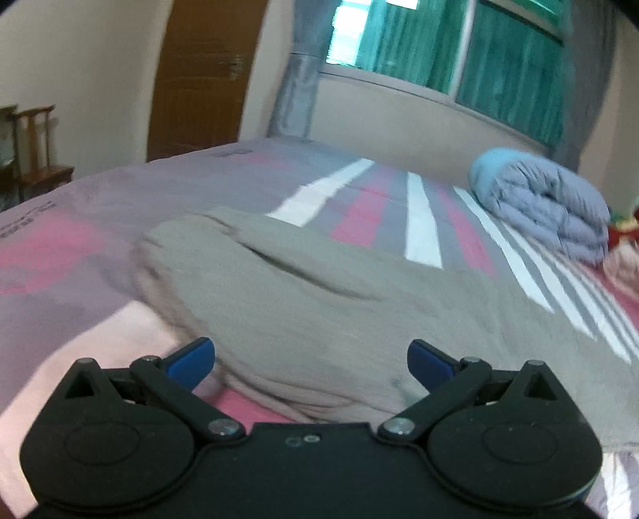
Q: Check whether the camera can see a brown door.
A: Yes.
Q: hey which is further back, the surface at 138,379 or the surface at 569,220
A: The surface at 569,220.
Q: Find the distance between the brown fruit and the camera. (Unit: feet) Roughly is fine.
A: Brown fruit not found.
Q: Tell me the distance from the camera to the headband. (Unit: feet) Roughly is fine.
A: Not in view.
